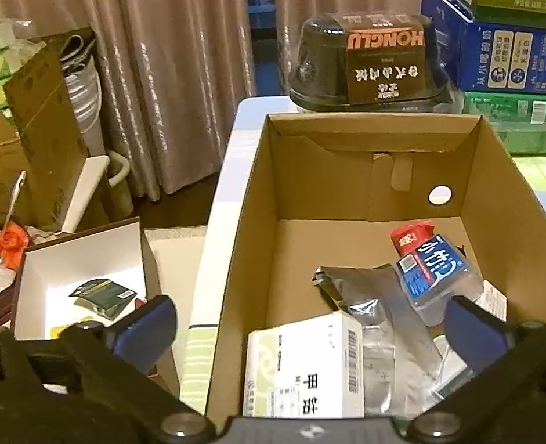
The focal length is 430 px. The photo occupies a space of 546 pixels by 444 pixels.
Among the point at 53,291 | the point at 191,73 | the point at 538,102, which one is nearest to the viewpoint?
the point at 538,102

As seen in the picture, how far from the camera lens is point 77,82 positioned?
1225mm

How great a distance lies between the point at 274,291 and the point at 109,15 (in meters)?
1.312

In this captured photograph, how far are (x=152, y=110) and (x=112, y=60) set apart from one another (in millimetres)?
257

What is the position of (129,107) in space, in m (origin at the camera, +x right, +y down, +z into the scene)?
(-0.541, -0.417, 1.514)

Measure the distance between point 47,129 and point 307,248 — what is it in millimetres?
885

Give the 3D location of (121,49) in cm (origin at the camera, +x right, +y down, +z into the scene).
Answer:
(-54.9, -59.8, 138.3)

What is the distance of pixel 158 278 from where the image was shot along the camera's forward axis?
786mm

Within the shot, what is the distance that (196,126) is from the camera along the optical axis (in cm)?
169.7

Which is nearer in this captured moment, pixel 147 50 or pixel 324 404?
pixel 324 404

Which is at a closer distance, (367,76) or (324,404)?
(324,404)

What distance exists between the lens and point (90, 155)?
57.01 inches

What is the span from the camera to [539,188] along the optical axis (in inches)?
18.83

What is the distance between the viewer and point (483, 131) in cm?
37.0

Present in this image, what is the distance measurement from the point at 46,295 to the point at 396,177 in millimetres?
686

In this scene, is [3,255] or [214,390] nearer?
[214,390]

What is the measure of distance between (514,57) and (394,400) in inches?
17.15

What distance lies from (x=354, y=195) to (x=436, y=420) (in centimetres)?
39.1

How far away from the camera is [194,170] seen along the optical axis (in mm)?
1798

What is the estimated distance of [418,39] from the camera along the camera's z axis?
1.503 ft

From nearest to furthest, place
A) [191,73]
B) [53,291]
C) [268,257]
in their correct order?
[268,257] → [53,291] → [191,73]

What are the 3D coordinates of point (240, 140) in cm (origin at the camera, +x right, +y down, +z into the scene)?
(-4.7, -11.7, 61.2)

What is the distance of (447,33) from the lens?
0.501 meters
